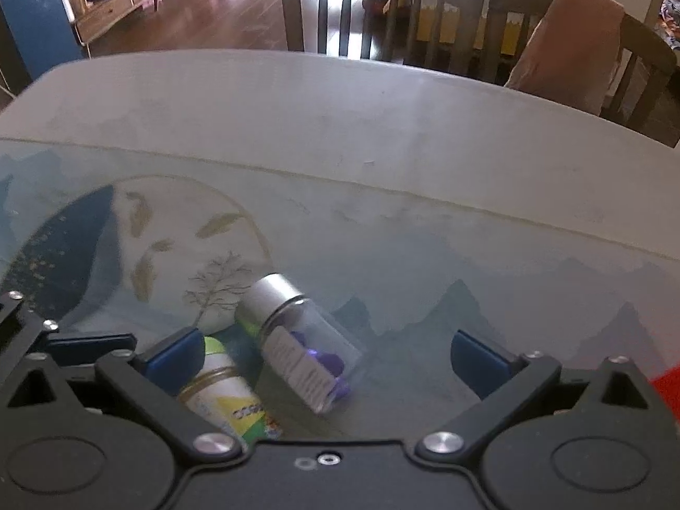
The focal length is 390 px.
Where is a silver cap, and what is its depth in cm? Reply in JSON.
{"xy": [273, 291], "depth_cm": 19.2}
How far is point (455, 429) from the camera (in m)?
0.061
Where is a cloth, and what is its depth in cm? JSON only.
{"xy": [568, 60], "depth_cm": 62.9}
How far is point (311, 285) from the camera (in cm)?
23.7
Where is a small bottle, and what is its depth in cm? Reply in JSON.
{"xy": [305, 347], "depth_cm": 17.5}
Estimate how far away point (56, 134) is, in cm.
35.2
